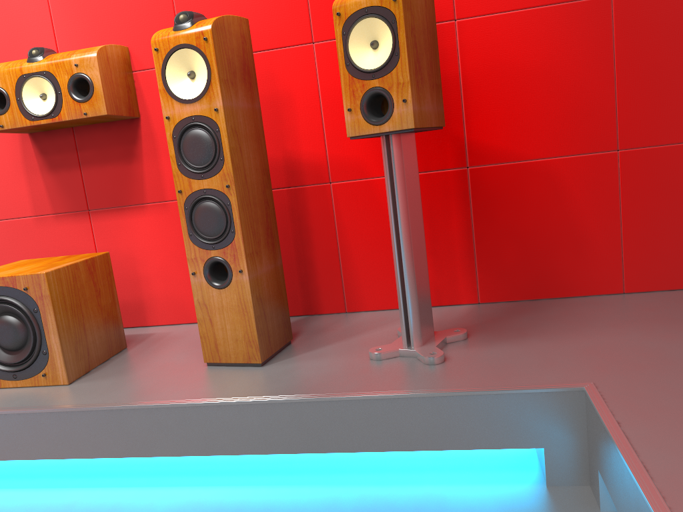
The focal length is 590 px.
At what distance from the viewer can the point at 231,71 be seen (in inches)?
67.0

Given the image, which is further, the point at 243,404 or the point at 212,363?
the point at 212,363

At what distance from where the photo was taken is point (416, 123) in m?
1.55

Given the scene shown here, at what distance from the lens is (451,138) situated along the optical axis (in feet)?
6.84

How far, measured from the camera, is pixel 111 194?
235cm

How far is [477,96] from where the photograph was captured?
6.71 feet

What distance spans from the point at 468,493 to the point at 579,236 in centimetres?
104

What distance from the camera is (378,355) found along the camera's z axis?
1.71m

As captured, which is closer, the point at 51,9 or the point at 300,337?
the point at 300,337

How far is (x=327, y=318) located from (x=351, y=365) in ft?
1.78

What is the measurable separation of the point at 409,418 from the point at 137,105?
5.17ft

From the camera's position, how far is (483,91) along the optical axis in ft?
6.69

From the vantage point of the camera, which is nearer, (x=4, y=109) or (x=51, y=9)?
(x=4, y=109)

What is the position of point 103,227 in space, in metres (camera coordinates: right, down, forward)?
(-0.96, -0.11, 2.39)

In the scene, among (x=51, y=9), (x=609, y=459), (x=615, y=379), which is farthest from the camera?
(x=51, y=9)

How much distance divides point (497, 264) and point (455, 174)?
1.18ft

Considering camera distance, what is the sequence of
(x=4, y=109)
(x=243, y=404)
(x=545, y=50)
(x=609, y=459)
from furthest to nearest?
(x=4, y=109) > (x=545, y=50) > (x=243, y=404) > (x=609, y=459)

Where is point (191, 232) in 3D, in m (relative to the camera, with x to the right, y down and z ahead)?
(-0.45, -0.07, 1.77)

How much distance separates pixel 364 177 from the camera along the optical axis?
7.10 feet

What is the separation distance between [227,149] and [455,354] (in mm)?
875

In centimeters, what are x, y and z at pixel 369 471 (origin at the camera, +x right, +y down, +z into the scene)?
(7, 58, 160)

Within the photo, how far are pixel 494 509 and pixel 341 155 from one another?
1289 mm

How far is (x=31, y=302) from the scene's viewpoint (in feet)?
5.89
